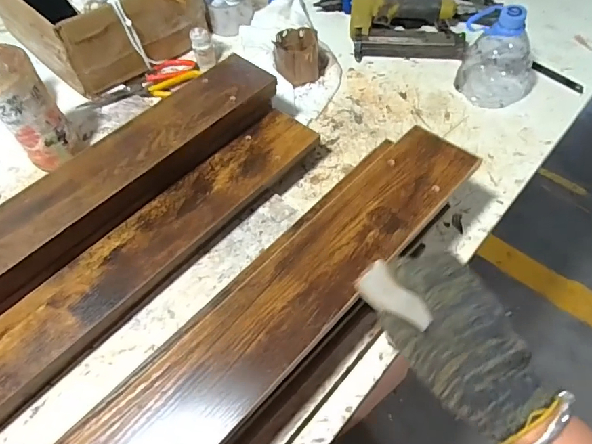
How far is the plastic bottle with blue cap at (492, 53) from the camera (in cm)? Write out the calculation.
Endpoints: (494, 5), (494, 108)
Real size ~ 15.0 cm
Apparent size = 108 - 5 = 103 px
Focal length ~ 430 px
Depth = focal length * real size / apparent size = 430 * 15.0 / 103 = 62.6 cm
